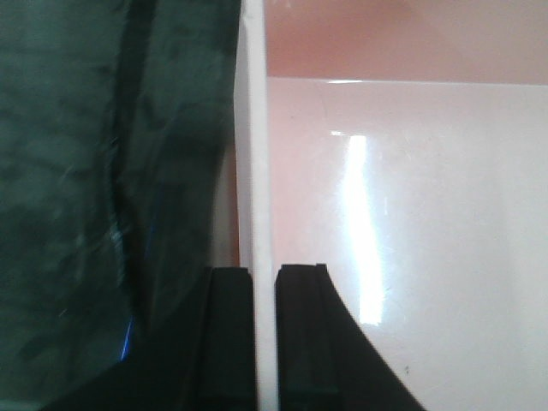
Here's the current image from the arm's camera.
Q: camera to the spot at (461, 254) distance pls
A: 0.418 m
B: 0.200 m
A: B: 0.200 m
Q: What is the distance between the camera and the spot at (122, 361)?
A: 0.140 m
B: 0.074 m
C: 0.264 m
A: B: 0.074 m
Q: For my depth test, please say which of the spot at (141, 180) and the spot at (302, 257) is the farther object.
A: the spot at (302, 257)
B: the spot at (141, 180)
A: B: the spot at (141, 180)
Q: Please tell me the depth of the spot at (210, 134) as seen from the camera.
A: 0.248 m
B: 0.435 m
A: A: 0.248 m
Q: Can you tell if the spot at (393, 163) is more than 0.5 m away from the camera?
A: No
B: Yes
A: A: No
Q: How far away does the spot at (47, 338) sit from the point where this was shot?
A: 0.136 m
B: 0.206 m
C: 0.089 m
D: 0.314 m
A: B: 0.206 m
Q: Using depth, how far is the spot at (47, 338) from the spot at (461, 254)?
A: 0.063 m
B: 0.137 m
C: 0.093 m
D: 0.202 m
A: D: 0.202 m
